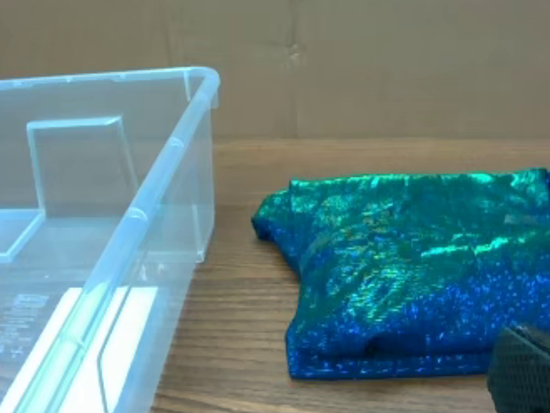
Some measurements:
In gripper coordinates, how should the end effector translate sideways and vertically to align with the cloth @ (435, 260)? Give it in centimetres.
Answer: right 11.8cm; down 12.5cm
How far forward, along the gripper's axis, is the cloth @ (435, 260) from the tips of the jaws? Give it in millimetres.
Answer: 200mm
